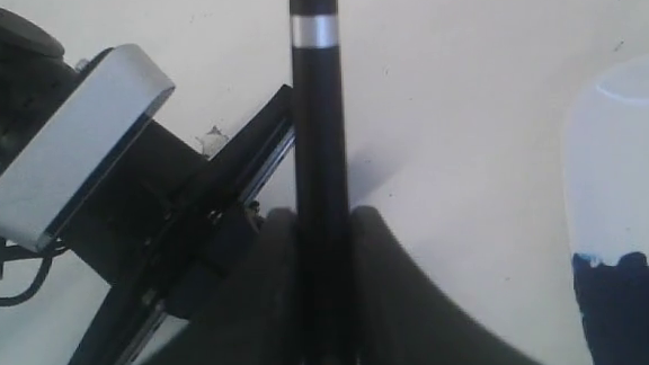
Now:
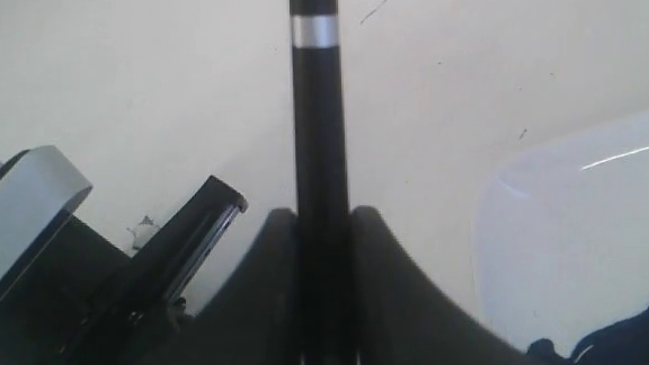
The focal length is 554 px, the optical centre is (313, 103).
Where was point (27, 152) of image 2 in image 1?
[111, 50]
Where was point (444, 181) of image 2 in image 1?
[528, 95]
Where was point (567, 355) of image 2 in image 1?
out of view
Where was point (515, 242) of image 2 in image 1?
[608, 157]
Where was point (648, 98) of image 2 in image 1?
out of view
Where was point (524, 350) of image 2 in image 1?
[613, 264]
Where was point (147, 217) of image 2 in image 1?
[215, 128]
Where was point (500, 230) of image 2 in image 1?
[591, 144]
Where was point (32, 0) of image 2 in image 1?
out of view
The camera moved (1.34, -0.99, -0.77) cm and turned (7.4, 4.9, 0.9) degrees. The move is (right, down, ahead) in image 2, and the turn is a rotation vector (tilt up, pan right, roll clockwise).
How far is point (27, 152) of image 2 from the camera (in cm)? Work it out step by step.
Match in image 1: (111, 50)
Lens distortion: small
Without the rotation = (111, 50) rotated by (-7.4, -4.9, -0.9) degrees = (56, 125)
Shift in x = 56 − 27 = 29 px
Pixels from centre = 56 − 313 = -257 px
Depth = (focal length × move right − pixels from centre × move ahead) ÷ shift = (554 × 1.34 − (-257) × (-0.77)) ÷ 29 = (742.36 − 197.89) ÷ 29 = 544.47 ÷ 29 = 18.8 cm
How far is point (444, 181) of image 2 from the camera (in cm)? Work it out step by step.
Match in image 1: (528, 95)
Lens distortion: small
Without the rotation = (528, 95) rotated by (-7.4, -4.9, -0.9) degrees = (477, 163)
Shift in x = 477 − 444 = 33 px
Pixels from centre = 477 − 313 = 164 px
Depth = (focal length × move right − pixels from centre × move ahead) ÷ shift = (554 × 1.34 − 164 × (-0.77)) ÷ 33 = (742.36 − (-126.28)) ÷ 33 = 868.64 ÷ 33 = 26.3 cm
